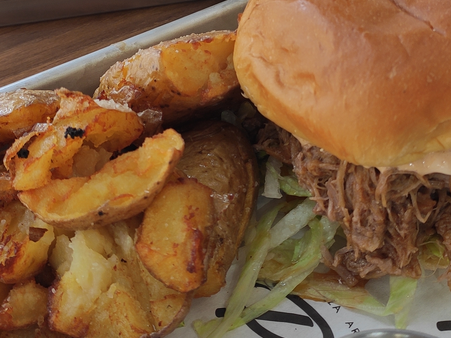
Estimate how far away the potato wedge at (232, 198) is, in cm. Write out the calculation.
Edge pixels: (199, 123), (219, 290)
Physical size ~ 5.5 cm
Size in the image = sqrt((219 - 199)**2 + (290 - 123)**2) = 168 px
Focal length ~ 770 px
Distance from the camera = focal length * physical size / size in the image = 770 * 5.5 / 168 = 25.2 cm
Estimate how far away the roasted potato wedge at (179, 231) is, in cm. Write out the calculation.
Edge pixels: (184, 175), (170, 287)
Physical size ~ 3.3 cm
Size in the image = sqrt((184 - 170)**2 + (287 - 175)**2) = 113 px
Distance from the camera = focal length * physical size / size in the image = 770 * 3.3 / 113 = 22.5 cm
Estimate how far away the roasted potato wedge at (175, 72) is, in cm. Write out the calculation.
Edge pixels: (94, 97), (233, 59)
Physical size ~ 5.5 cm
Size in the image = sqrt((233 - 94)**2 + (97 - 59)**2) = 144 px
Distance from the camera = focal length * physical size / size in the image = 770 * 5.5 / 144 = 29.4 cm
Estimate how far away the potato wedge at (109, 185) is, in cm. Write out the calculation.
Edge pixels: (27, 207), (183, 141)
Physical size ~ 5.1 cm
Size in the image = sqrt((183 - 27)**2 + (207 - 141)**2) = 169 px
Distance from the camera = focal length * physical size / size in the image = 770 * 5.1 / 169 = 23.2 cm
